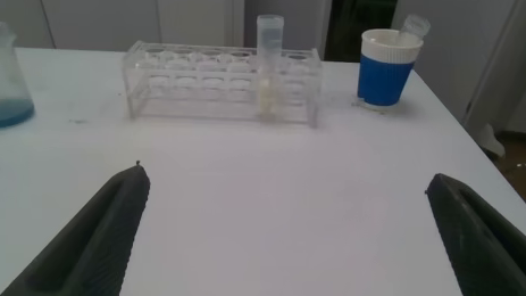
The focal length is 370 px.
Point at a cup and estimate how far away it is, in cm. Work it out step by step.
Pixel: (387, 58)
Endpoints: (365, 105), (396, 30)
Span in the image = √((396 - 365)² + (105 - 30)²) = 81 px
Physical span ≈ 10.7 cm
Distance from the camera = focal length × physical span / span in the image = 370 × 10.7 / 81 = 48.9 cm
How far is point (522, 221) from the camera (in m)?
0.339
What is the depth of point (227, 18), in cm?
103.2
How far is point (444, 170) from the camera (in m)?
0.402
